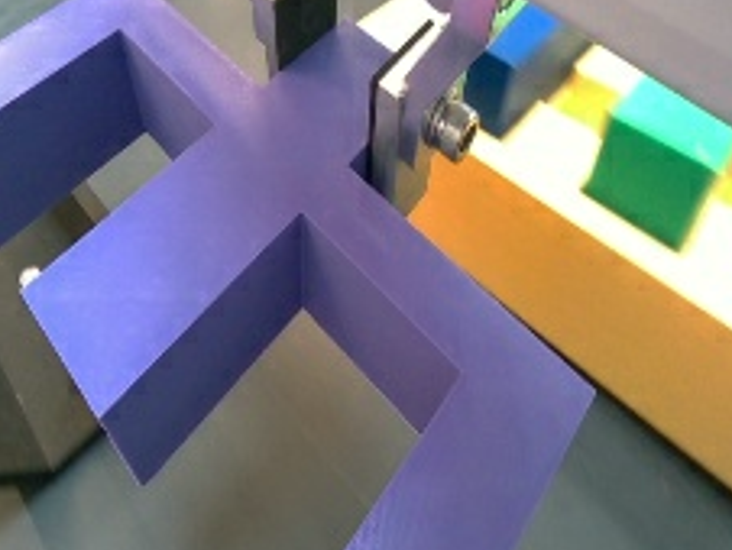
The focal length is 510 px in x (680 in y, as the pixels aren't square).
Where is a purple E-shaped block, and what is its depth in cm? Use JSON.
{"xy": [263, 215], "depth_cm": 12.1}
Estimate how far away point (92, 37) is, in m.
0.15
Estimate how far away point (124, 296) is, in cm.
11.0
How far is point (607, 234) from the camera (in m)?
0.18
